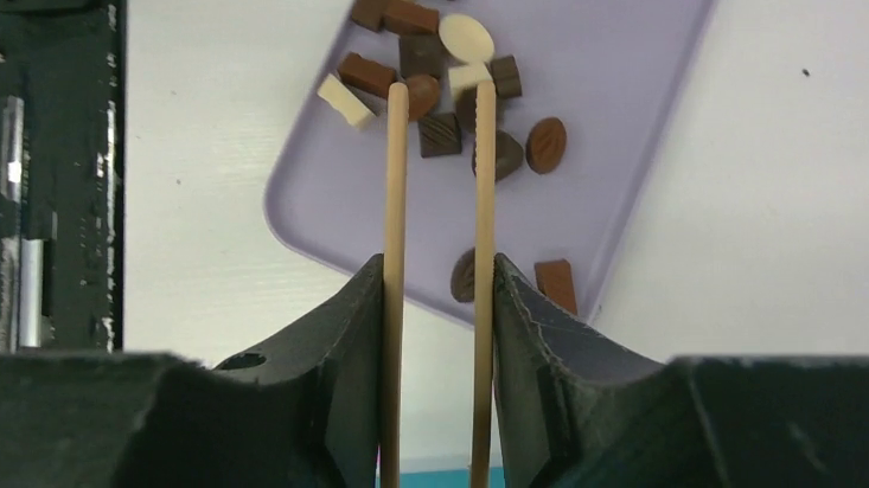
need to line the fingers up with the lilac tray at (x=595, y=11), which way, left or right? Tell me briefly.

Right, as far as I can tell.

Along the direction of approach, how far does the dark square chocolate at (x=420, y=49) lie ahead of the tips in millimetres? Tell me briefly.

Still 198mm.

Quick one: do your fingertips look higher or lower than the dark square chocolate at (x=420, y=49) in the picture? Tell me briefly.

The fingertips are lower in the picture.

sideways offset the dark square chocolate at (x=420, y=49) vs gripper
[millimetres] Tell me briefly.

Approximately 14mm left.

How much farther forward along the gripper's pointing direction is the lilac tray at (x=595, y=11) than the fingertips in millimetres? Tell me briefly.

Around 235mm forward.

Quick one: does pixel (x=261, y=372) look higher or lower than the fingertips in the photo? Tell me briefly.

In the photo, pixel (x=261, y=372) appears lower than the fingertips.

